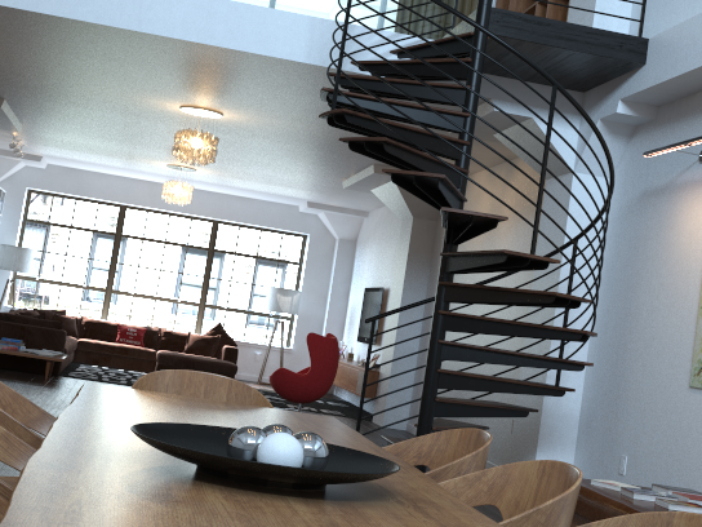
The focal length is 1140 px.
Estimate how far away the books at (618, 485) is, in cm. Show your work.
Opposite edges: (590, 482), (640, 490)
Physical size ≈ 28.4 cm
Apparent size = √((640 − 590)² + (490 − 482)²) = 51 px
Depth = focal length × physical size ÷ apparent size = 1140 × 28.4 ÷ 51 = 634.8 cm
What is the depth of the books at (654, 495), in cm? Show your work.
Opposite edges: (622, 493), (679, 497)
Physical size ≈ 30.5 cm
Apparent size = √((679 − 622)² + (497 − 493)²) = 57 px
Depth = focal length × physical size ÷ apparent size = 1140 × 30.5 ÷ 57 = 610.0 cm
